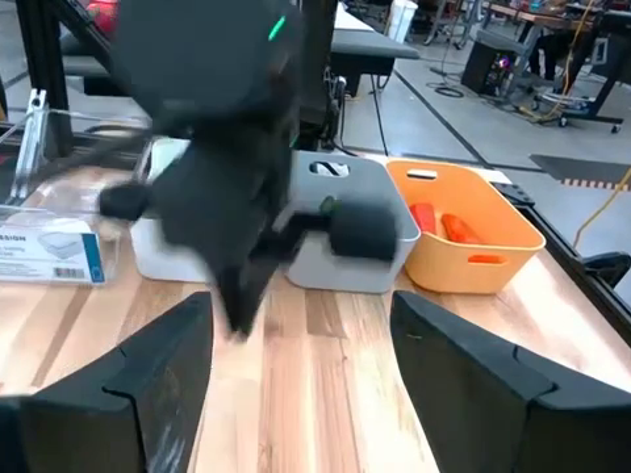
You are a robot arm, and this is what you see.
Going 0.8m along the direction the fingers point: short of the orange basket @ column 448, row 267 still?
No.

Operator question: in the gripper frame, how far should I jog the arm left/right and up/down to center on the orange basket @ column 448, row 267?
Right 0.192m, down 0.136m.

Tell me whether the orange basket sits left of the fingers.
No.

